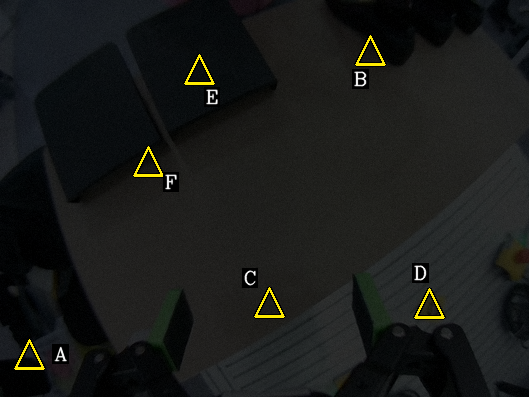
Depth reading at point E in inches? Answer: 19.2 inches
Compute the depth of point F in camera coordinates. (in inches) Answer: 21.2 inches
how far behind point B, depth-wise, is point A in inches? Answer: 20.4 inches
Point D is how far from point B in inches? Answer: 22.9 inches
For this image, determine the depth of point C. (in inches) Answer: 18.7 inches
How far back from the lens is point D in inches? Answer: 22.5 inches
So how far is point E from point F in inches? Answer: 7.7 inches
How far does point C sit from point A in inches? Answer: 61.9 inches
